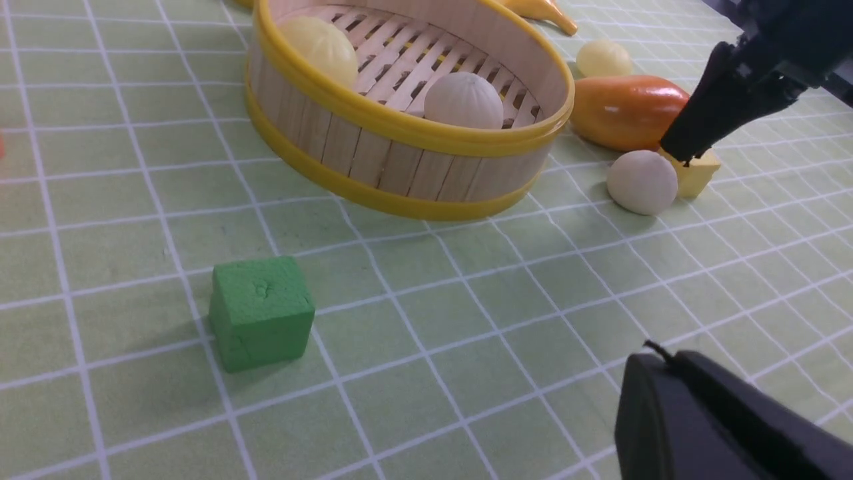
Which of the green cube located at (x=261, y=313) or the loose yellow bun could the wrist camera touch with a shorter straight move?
the green cube

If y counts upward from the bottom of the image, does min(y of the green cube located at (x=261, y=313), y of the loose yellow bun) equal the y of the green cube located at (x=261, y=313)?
yes

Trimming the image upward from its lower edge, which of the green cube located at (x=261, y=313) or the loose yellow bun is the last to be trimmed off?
the loose yellow bun

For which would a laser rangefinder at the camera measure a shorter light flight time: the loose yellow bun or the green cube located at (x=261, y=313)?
the green cube

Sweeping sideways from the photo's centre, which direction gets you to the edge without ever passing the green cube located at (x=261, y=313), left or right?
right

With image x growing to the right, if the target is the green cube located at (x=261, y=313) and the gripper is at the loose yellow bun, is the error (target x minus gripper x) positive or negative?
negative

